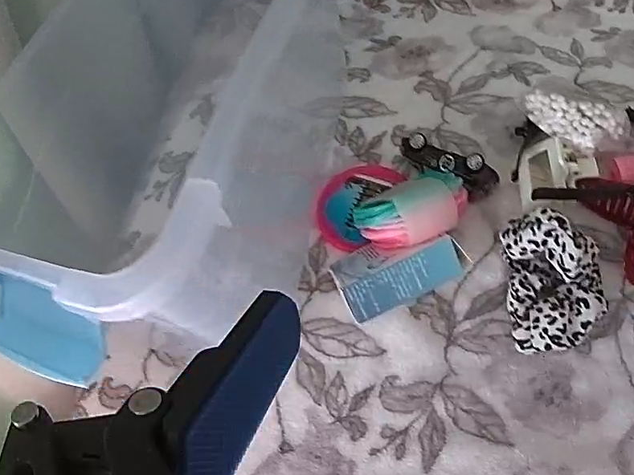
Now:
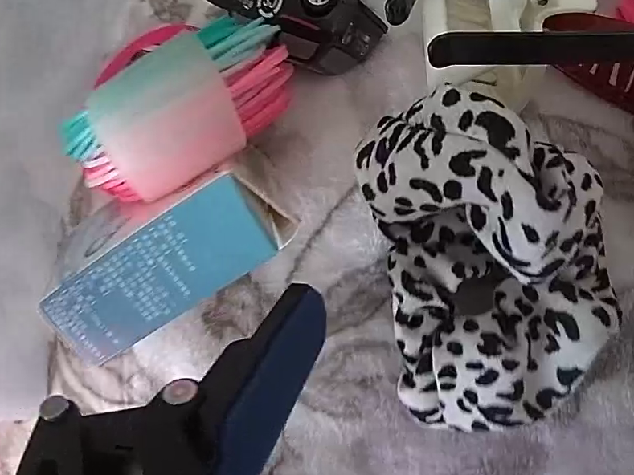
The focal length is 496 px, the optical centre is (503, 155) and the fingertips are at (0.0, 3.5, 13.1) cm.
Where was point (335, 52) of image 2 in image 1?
[479, 191]
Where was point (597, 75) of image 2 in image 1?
[600, 205]
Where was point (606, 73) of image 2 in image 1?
[604, 204]
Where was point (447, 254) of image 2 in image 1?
[536, 274]
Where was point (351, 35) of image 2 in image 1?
[488, 184]
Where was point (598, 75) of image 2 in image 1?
[600, 205]
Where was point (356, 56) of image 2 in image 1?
[487, 194]
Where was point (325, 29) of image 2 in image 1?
[475, 180]
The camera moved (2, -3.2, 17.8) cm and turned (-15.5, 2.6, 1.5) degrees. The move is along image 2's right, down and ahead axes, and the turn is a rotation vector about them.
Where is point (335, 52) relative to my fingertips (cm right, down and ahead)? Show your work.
Match in image 1: (479, 191)
Lens distortion: small
Without the rotation = (479, 191) rotated by (15.5, -2.6, -1.5) degrees = (455, 56)
Disparity in x = 455 − 335 = 120 px
Pixels from centre = 455 − 503 = -48 px
Depth = (focal length × move right − pixels from centre × move ahead) ÷ disparity = (496 × 2 − (-48) × 17.8) ÷ 120 = (992 − (-854.4)) ÷ 120 = 1846.4 ÷ 120 = 15.4 cm
Right of the camera ≈ -5.5 cm
Down from the camera ≈ -3.4 cm
Offset = (right, down, depth) − fingertips = (-5.5, -3.4, 15.4) − (0.0, 3.5, 13.1) = (-5.5, -6.9, 2.3) cm
If I closed now, would that point be between the fingertips? no
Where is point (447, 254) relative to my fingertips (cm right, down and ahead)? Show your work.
Match in image 1: (536, 274)
Lens distortion: small
Without the rotation = (536, 274) rotated by (15.5, -2.6, -1.5) degrees = (514, 137)
Disparity in y = 137 − 254 = -117 px
Pixels from centre = 137 − 155 = -18 px
Depth = (focal length × move down − pixels from centre × move ahead) ÷ disparity = (496 × (-3.2) − (-18) × 17.8) ÷ (-117) = (-1587.2 − (-320.4)) ÷ (-117) = -1266.8 ÷ (-117) = 10.8 cm
Right of the camera = (x − centre x) × depth ÷ focal length = (447 − 503) × 10.8 ÷ 496 = -1.2 cm
Down from the camera = (y − centre y) × depth ÷ focal length = (254 − 155) × 10.8 ÷ 496 = 2.2 cm
Offset = (right, down, depth) − fingertips = (-1.2, 2.2, 10.8) − (0.0, 3.5, 13.1) = (-1.2, -1.3, -2.3) cm
If I closed now, would that point be between the fingertips? maybe
